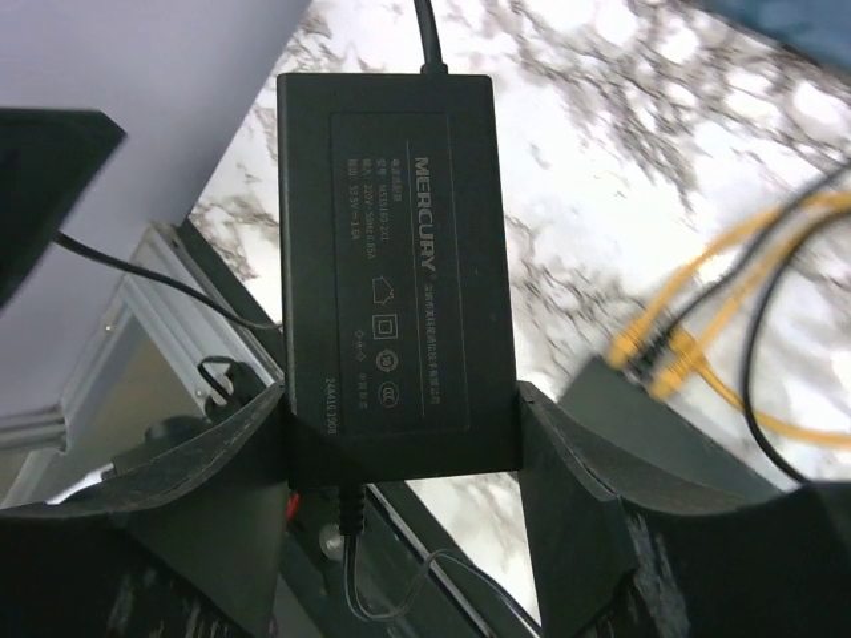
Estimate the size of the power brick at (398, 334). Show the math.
True span ≈ 9.7 cm
Edge pixels: (381, 77), (408, 477)
Span in pixels = √((408 − 381)² + (477 − 77)²) = 401 px
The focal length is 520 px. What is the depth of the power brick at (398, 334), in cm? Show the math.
Depth = focal length × true span / span in pixels = 520 × 9.7 / 401 = 12.6 cm
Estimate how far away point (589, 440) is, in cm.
9.6
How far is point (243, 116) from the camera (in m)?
0.53
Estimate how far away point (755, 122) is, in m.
0.31
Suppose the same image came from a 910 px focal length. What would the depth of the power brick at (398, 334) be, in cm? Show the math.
Depth = focal length × true span / span in pixels = 910 × 9.7 / 401 = 22.0 cm
